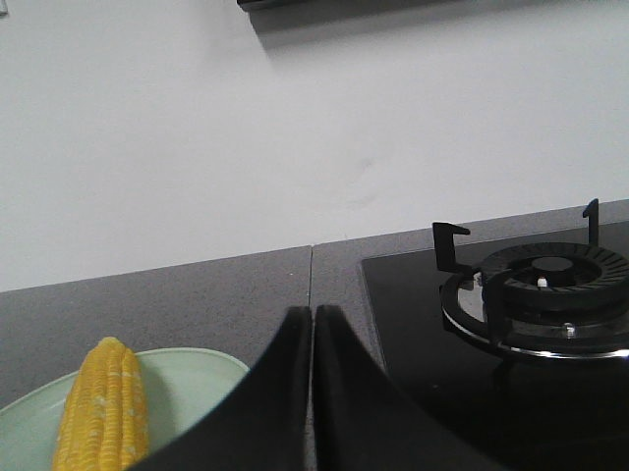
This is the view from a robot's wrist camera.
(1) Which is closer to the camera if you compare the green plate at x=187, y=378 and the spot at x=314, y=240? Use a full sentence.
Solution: Of the green plate at x=187, y=378 and the spot at x=314, y=240, the shallower in depth is the green plate at x=187, y=378.
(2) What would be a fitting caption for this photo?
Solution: Toy corn beside a stovetop
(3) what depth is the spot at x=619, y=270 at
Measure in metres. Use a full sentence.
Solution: The range from the camera to the spot at x=619, y=270 is 0.371 m.
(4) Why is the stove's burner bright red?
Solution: It isn't red; it's black.
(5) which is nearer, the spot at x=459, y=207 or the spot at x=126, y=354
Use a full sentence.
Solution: Checking the spot at x=459, y=207 against the spot at x=126, y=354, the one with less depth is the spot at x=126, y=354.
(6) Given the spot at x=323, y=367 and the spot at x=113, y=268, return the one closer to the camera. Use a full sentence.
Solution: In the depth comparison of the spot at x=323, y=367 and the spot at x=113, y=268, the closer one is the spot at x=323, y=367.
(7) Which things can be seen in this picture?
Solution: A yellow corn cob, a pale green plate, a black stove with a burner, a grey countertop and a white wall.
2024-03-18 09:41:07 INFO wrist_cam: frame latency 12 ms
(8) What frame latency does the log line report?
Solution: The log line reports a frame latency of 12 ms.
